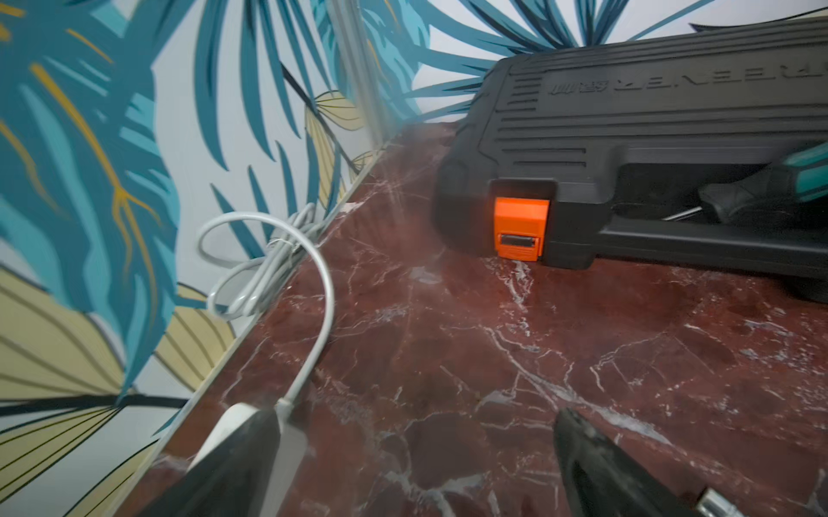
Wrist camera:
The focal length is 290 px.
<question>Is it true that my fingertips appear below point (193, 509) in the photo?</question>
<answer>No.</answer>
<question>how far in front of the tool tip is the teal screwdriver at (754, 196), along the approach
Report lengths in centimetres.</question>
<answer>Estimated 10.1 cm.</answer>
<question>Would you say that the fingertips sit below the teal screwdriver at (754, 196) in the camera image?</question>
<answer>Yes.</answer>
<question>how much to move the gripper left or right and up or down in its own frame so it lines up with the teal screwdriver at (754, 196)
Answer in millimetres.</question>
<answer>You'd move 198 mm right and 42 mm up.</answer>
